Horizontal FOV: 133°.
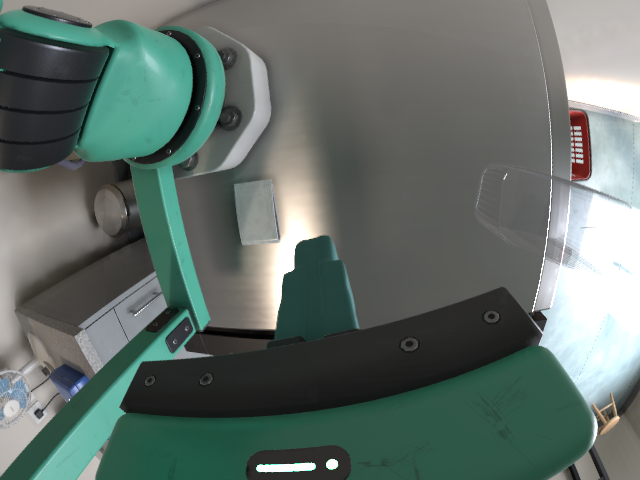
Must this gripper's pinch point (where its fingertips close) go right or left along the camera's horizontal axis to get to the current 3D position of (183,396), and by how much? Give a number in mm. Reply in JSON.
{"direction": "left", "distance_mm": 33}

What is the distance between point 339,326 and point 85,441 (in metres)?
0.208

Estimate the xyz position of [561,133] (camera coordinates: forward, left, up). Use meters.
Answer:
(0.225, -0.291, 0.128)

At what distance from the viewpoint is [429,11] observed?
21.2cm

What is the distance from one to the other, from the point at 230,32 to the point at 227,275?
1.019ft

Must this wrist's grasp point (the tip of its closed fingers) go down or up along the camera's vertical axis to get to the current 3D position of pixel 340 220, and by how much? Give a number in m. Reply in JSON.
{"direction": "up", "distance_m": 0.029}

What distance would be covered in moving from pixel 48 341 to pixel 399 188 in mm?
1075

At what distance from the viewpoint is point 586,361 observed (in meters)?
1.237

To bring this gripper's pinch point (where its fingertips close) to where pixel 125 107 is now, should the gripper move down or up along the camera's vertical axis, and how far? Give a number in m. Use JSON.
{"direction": "up", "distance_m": 0.097}

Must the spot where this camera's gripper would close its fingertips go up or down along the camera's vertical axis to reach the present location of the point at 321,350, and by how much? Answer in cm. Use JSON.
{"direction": "down", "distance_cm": 1.9}

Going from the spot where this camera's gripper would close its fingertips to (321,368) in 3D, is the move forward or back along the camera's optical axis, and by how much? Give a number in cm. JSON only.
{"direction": "back", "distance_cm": 9.6}

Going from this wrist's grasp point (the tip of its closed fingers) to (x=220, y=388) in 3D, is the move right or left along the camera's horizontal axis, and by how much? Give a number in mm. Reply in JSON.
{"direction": "left", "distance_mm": 22}

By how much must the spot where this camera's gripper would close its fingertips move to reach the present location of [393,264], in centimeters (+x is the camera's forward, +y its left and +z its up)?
(15.9, -8.7, -2.1)

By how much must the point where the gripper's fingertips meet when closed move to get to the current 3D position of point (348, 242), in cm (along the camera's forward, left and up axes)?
(15.9, -3.4, 0.4)

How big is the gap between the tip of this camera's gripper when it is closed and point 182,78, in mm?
161

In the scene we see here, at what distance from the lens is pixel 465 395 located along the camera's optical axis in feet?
0.130

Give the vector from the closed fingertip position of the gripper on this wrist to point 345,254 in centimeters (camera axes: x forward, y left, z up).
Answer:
(16.5, -3.1, -0.9)

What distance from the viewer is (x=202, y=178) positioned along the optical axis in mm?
314

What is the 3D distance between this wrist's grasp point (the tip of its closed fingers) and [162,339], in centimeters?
18.2

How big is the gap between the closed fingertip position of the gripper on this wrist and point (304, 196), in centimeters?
16.1
